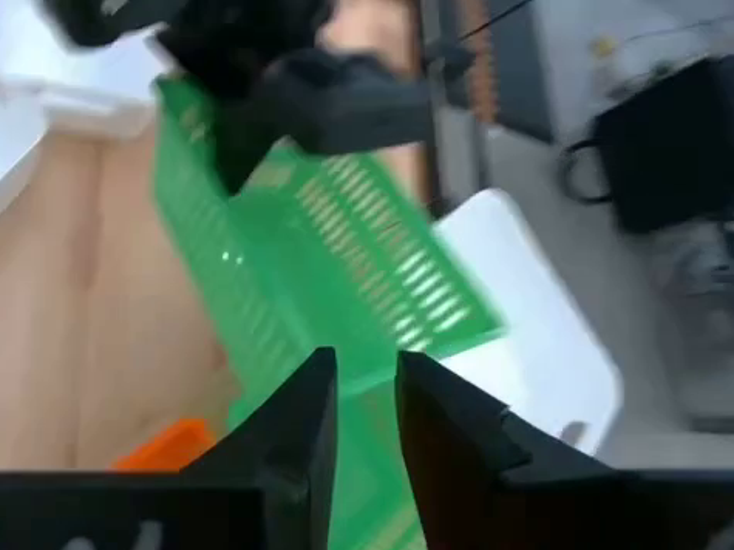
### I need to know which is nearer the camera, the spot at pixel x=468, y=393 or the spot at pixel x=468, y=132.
The spot at pixel x=468, y=393

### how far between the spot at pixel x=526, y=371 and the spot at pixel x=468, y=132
~0.46 m

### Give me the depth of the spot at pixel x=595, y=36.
~3.48 m

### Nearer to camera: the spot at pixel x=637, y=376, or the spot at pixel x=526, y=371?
The spot at pixel x=526, y=371

